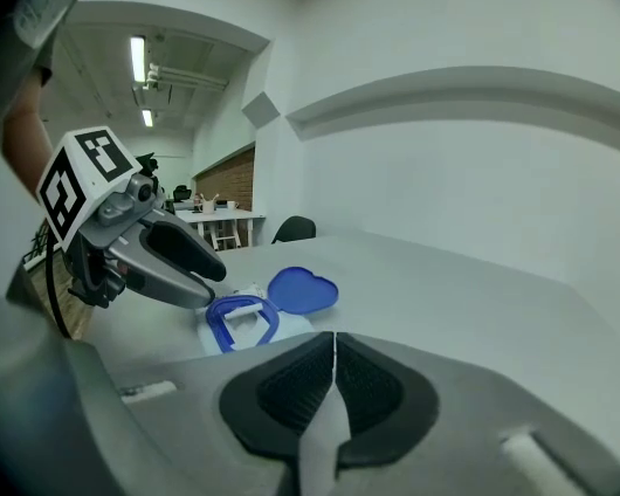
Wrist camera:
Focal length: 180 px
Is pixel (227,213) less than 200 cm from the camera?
yes

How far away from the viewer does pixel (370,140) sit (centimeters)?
76.6 cm

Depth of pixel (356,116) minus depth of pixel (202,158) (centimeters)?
-241.6 cm

